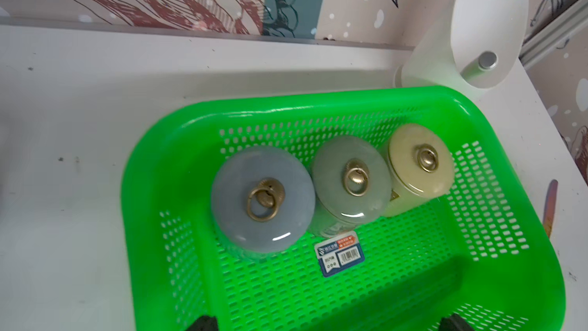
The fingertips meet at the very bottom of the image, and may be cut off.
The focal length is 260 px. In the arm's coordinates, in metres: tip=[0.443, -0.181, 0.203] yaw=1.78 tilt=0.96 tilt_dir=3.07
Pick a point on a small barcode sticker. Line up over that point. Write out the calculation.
Small barcode sticker: pixel (339, 252)
Going straight down, the gripper lands at: (259, 314)
Offset right in the picture ≈ 0.082 m
Offset up in the picture ≈ 0.058 m
Picture right, in the arm's axes = (cos(yaw), sin(yaw)) = (cos(1.78), sin(1.78)) = (-0.208, 0.978)
Picture up, in the arm's axes = (-sin(yaw), cos(yaw)) = (-0.978, -0.208)
Move = offset right · picture right + offset up · picture up = 0.082 · (-0.208, 0.978) + 0.058 · (-0.978, -0.208) = (-0.074, 0.068) m
Goal = tip + move = (0.443, -0.181) + (-0.074, 0.068) = (0.369, -0.113) m
Length of the move = √((-0.074)² + 0.068²) = 0.100 m
Lined up to begin with (within 0.02 m)? 0.100 ≥ 0.02, so no
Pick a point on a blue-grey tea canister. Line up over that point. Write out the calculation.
Blue-grey tea canister: pixel (261, 198)
Going straight down, the gripper lands at: (259, 314)
Offset right in the picture ≈ -0.019 m
Offset up in the picture ≈ 0.073 m
Picture right, in the arm's axes = (cos(yaw), sin(yaw)) = (cos(1.78), sin(1.78)) = (-0.208, 0.978)
Picture up, in the arm's axes = (-sin(yaw), cos(yaw)) = (-0.978, -0.208)
Move = offset right · picture right + offset up · picture up = -0.019 · (-0.208, 0.978) + 0.073 · (-0.978, -0.208) = (-0.067, -0.034) m
Goal = tip + move = (0.443, -0.181) + (-0.067, -0.034) = (0.376, -0.215) m
Length of the move = √((-0.067)² + (-0.034)²) = 0.075 m
Lined up to begin with (within 0.02 m)? 0.075 ≥ 0.02, so no
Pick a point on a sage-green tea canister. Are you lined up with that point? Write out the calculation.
Sage-green tea canister: pixel (351, 182)
Going straight down, the gripper lands at: (259, 314)
Offset right in the picture ≈ 0.052 m
Offset up in the picture ≈ 0.096 m
Picture right, in the arm's axes = (cos(yaw), sin(yaw)) = (cos(1.78), sin(1.78)) = (-0.208, 0.978)
Picture up, in the arm's axes = (-sin(yaw), cos(yaw)) = (-0.978, -0.208)
Move = offset right · picture right + offset up · picture up = 0.052 · (-0.208, 0.978) + 0.096 · (-0.978, -0.208) = (-0.105, 0.031) m
Goal = tip + move = (0.443, -0.181) + (-0.105, 0.031) = (0.338, -0.150) m
Length of the move = √((-0.105)² + 0.031²) = 0.109 m
Lined up (within 0.02 m)? 0.109 ≥ 0.02, so no
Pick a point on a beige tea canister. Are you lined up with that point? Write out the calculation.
Beige tea canister: pixel (420, 163)
Going straight down, the gripper lands at: (259, 314)
Offset right in the picture ≈ 0.128 m
Offset up in the picture ≈ 0.125 m
Picture right, in the arm's axes = (cos(yaw), sin(yaw)) = (cos(1.78), sin(1.78)) = (-0.208, 0.978)
Picture up, in the arm's axes = (-sin(yaw), cos(yaw)) = (-0.978, -0.208)
Move = offset right · picture right + offset up · picture up = 0.128 · (-0.208, 0.978) + 0.125 · (-0.978, -0.208) = (-0.149, 0.099) m
Goal = tip + move = (0.443, -0.181) + (-0.149, 0.099) = (0.294, -0.082) m
Length of the move = √((-0.149)² + 0.099²) = 0.179 m
Lined up (within 0.02 m)? 0.179 ≥ 0.02, so no
